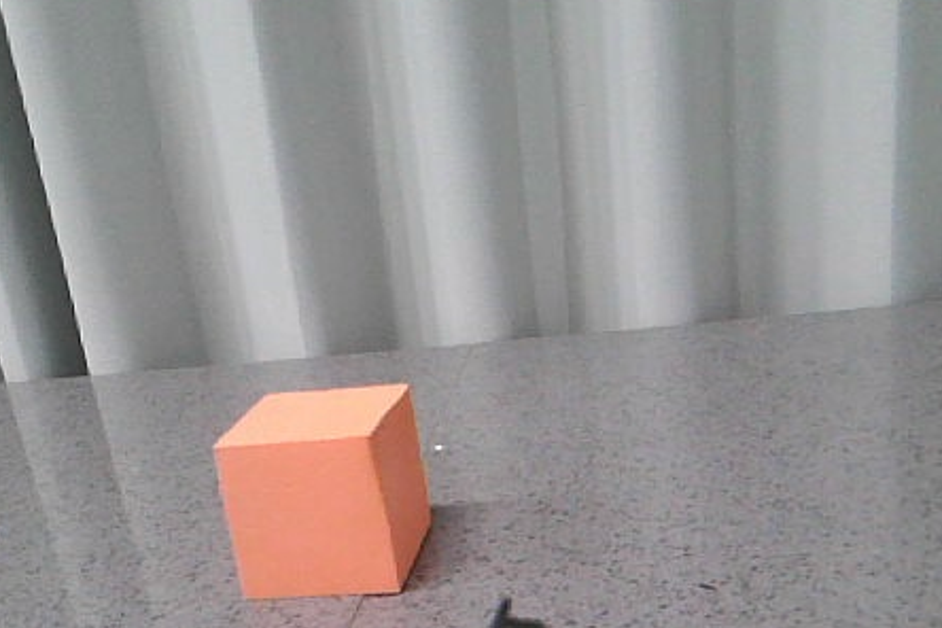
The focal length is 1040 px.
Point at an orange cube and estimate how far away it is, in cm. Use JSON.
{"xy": [323, 489], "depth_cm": 37.4}
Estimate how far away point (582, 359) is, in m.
0.65
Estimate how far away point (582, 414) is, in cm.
54.7
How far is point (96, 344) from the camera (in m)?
0.75
